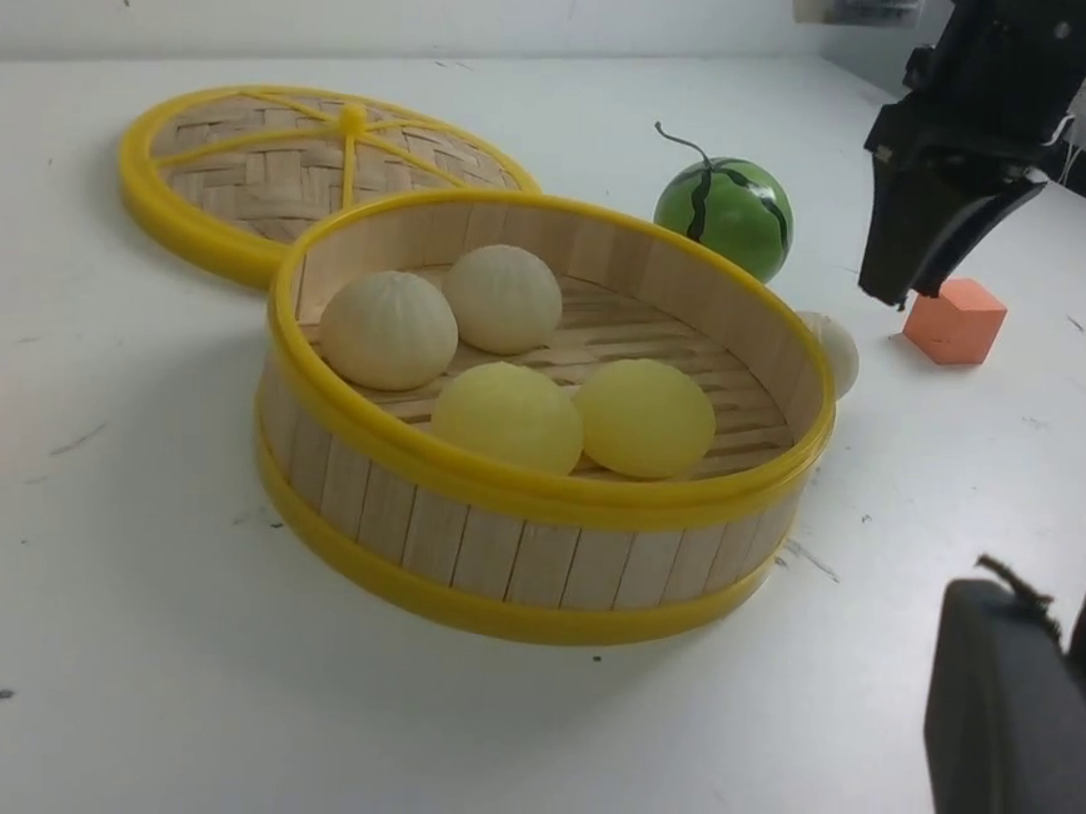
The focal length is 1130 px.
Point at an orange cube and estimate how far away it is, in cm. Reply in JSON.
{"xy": [955, 321], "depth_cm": 61.6}
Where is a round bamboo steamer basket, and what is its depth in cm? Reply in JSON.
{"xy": [582, 559], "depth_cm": 36.7}
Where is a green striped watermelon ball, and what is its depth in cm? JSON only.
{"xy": [721, 203], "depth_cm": 58.6}
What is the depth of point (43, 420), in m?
0.416
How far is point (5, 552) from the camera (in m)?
0.360
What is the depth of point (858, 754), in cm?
37.2
